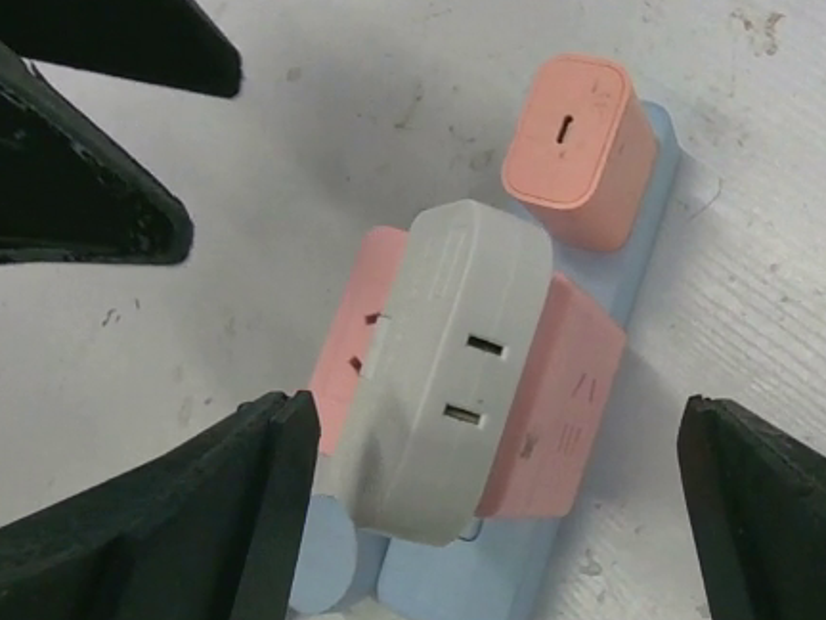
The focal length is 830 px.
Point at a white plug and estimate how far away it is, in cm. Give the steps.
Position in the image: (413, 456)
Edges: (386, 532), (498, 210)
Span in pixels = √((498 − 386)² + (532 − 210)²) = 341 px
Actual span ≈ 6.7 cm
Distance = focal length × actual span ÷ span in pixels = 830 × 6.7 ÷ 341 = 16.3 cm
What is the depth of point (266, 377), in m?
0.320
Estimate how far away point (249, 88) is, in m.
0.355
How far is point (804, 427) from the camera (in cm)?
24.7
